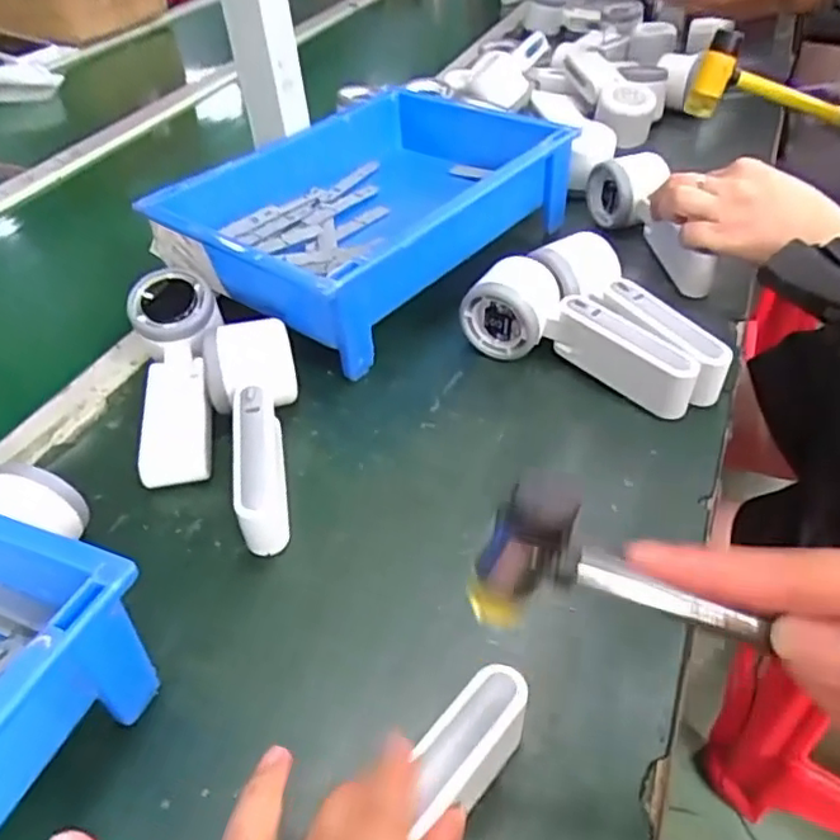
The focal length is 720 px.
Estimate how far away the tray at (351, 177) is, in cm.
61.7
